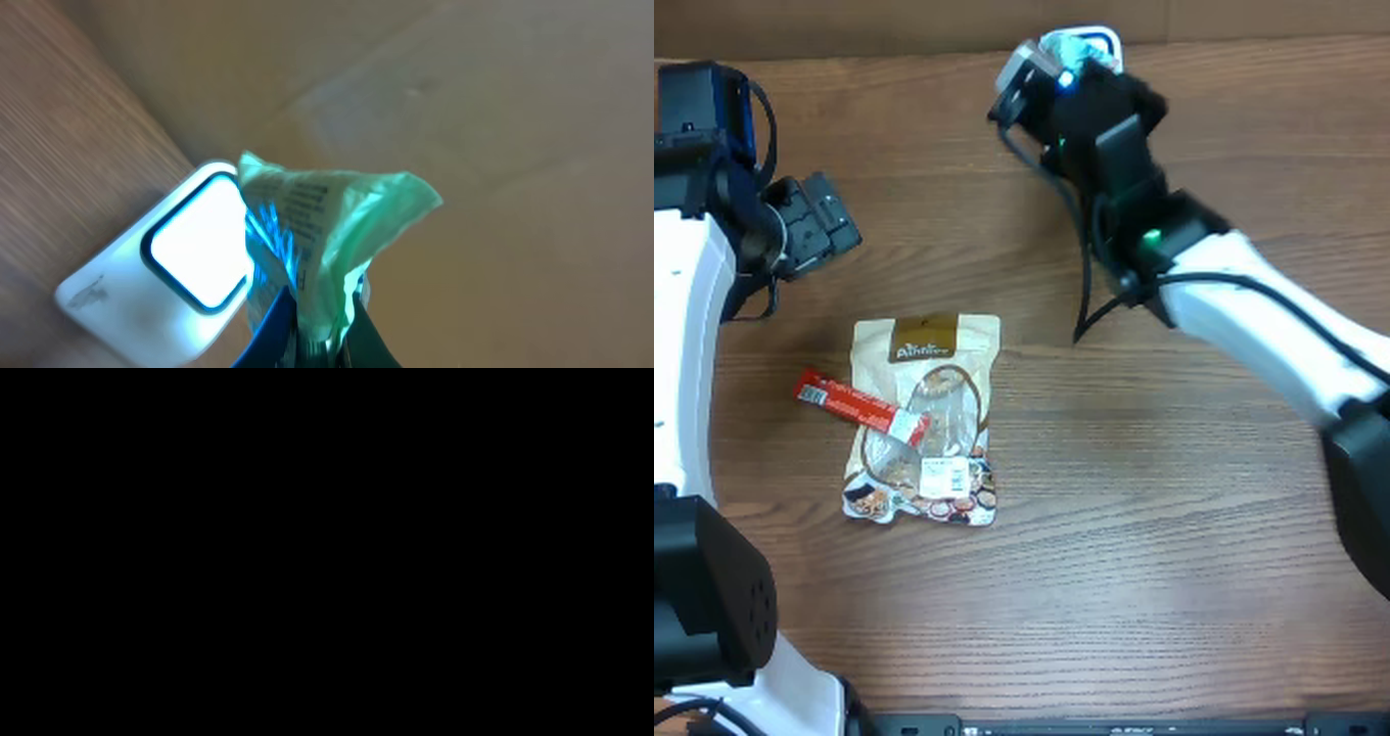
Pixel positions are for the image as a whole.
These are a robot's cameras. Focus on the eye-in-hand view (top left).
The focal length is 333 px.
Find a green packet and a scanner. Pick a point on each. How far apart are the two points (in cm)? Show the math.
Green packet: pixel (327, 230), depth ~ 8.0 cm
Scanner: pixel (195, 251), depth ~ 21.7 cm
Gap across the image ~ 9.1 cm
Depth gap = 21.7 - 8.0 = 13.7 cm
Straight-line distance = sqrt(gap across the image**2 + depth gap**2) = sqrt(9.1**2 + 13.7**2) = 16.4 cm
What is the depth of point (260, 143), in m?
0.311
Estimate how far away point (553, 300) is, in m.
0.303
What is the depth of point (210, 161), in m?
0.337
